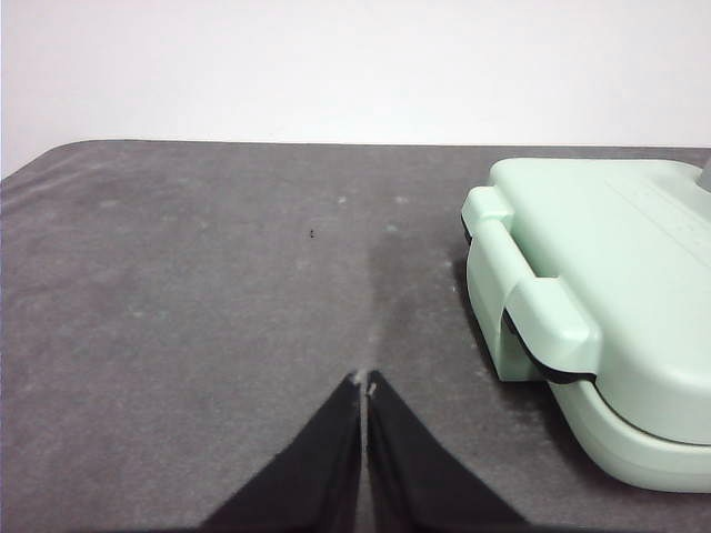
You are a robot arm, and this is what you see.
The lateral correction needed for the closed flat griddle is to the right.
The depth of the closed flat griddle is 9.0 in.
